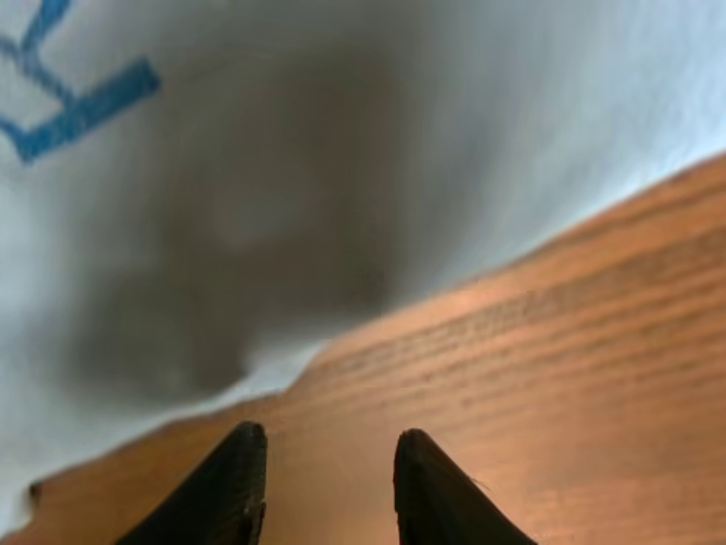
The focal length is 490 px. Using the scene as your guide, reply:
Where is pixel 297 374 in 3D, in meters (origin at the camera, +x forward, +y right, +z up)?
(0.128, -0.017, -0.027)

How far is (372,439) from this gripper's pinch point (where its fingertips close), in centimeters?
5.0

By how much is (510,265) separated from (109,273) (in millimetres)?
93

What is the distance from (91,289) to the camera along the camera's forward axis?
11.4 centimetres

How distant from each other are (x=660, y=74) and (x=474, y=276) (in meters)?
0.053

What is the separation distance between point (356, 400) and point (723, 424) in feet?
0.341

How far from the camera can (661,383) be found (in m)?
0.134

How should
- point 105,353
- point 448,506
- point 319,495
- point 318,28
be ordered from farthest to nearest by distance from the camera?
point 319,495 > point 105,353 > point 318,28 > point 448,506

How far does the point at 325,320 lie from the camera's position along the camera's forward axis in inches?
4.74

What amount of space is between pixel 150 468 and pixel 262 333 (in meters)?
0.064

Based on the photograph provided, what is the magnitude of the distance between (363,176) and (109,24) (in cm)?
5.5

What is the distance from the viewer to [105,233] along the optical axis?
107 millimetres

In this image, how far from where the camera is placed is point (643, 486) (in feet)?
0.510

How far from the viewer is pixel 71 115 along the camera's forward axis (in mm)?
94

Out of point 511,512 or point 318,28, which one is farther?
point 511,512

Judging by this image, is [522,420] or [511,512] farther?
[511,512]

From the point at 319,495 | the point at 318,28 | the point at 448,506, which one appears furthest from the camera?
the point at 319,495

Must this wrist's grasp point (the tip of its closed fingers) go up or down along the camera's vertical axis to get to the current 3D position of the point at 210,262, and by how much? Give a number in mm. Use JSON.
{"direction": "up", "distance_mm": 36}

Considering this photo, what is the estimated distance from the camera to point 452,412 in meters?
0.137

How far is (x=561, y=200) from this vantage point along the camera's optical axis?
107 mm

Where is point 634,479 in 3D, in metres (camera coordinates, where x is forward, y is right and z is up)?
(0.153, 0.083, -0.063)

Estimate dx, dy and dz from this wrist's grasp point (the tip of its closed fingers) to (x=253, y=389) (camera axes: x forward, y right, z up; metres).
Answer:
(0.036, -0.023, 0.003)

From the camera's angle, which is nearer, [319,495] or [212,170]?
[212,170]

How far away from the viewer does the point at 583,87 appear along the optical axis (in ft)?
0.314

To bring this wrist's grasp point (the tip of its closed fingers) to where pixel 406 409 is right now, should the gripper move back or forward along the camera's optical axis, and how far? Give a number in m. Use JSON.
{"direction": "forward", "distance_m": 0.041}

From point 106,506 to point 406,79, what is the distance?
15.7cm

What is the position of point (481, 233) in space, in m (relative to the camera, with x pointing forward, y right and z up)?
(0.111, 0.026, 0.009)
